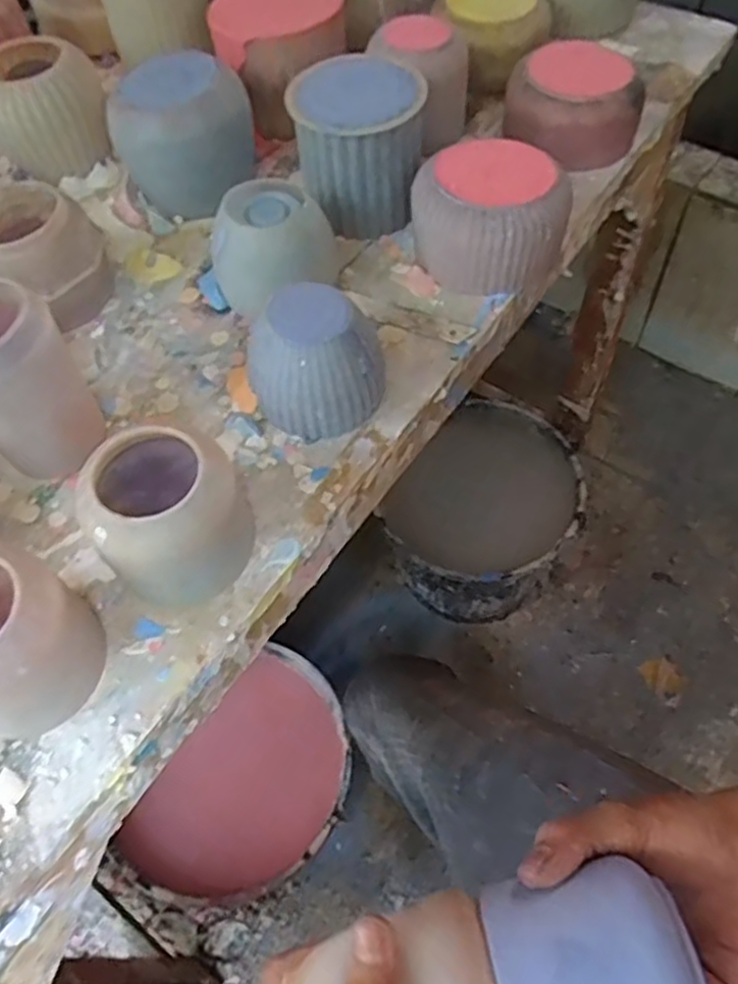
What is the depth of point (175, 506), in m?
0.351
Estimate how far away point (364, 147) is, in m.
0.488
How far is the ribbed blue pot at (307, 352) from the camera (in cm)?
44.2
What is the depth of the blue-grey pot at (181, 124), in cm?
55.3
